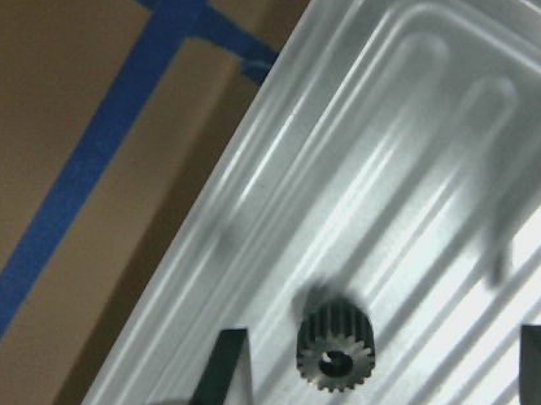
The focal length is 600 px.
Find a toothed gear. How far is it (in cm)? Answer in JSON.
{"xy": [334, 347], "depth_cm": 16.2}
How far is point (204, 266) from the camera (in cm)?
17.1
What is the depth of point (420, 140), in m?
0.155
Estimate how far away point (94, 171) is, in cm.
16.5
